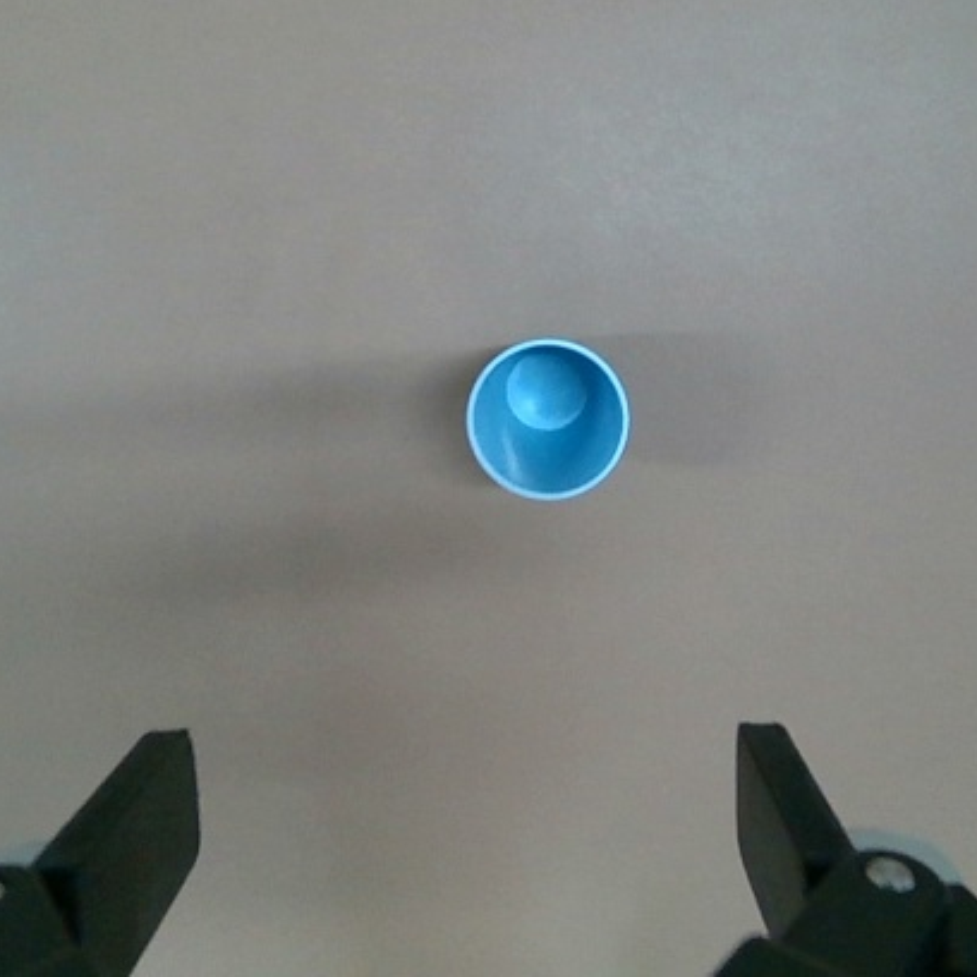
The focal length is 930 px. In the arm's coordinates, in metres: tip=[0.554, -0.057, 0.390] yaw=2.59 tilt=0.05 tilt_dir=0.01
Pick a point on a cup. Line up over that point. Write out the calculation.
Cup: at (547, 403)
Where the gripper would land: (530, 413)
Gap right in the image ~ 0.009 m
Gap up in the image ~ 0.006 m
Image right, in the arm's axes = (cos(yaw), sin(yaw)) = (cos(2.59), sin(2.59)) = (-0.852, 0.524)
Image up, in the arm's axes = (-sin(yaw), cos(yaw)) = (-0.524, -0.852)
Move = gap right * image right + gap up * image up = 0.009 * (-0.852, 0.524) + 0.006 * (-0.524, -0.852) = (-0.011, 0.000) m
New position = tip + move = (0.554, -0.057) + (-0.011, 0.000) = (0.543, -0.057) m
Distance to move = sqrt((-0.011)**2 + 0.000**2) = 0.011 m
Lined up before the move (within 0.02 m)? 0.011 < 0.02, so yes
